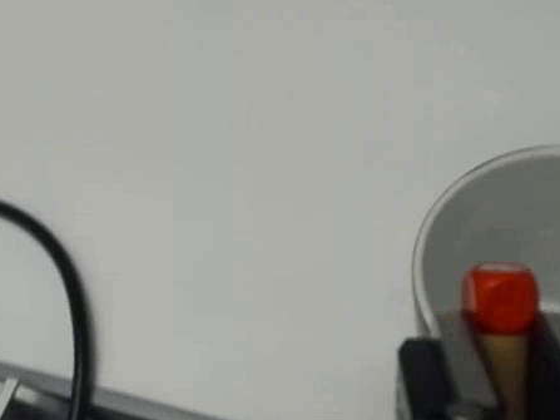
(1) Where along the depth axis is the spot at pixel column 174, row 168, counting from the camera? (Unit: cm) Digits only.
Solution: 43.3
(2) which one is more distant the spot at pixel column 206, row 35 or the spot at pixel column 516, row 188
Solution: spot at pixel column 206, row 35
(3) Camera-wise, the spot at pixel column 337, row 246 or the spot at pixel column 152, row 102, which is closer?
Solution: spot at pixel column 337, row 246
